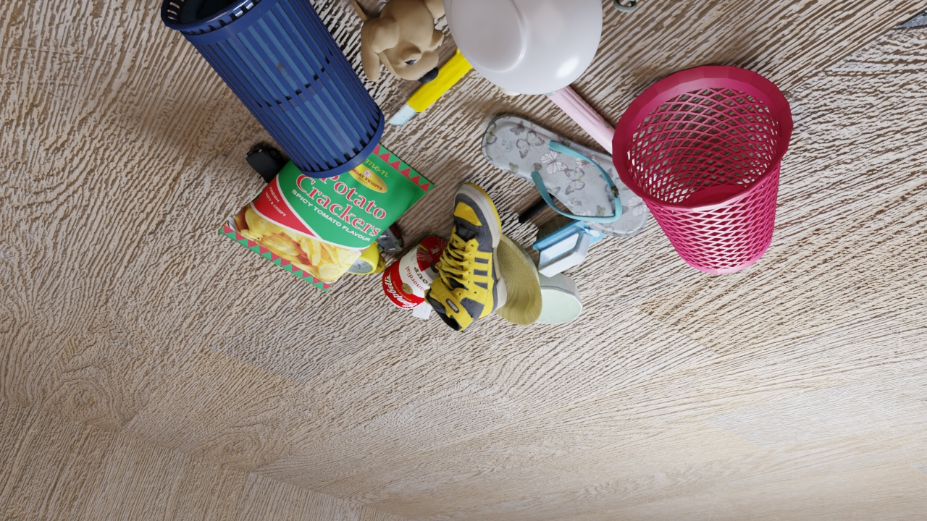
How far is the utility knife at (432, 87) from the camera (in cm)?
81.1
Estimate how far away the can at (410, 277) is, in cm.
111.2
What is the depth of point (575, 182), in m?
0.847
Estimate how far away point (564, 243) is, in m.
0.958
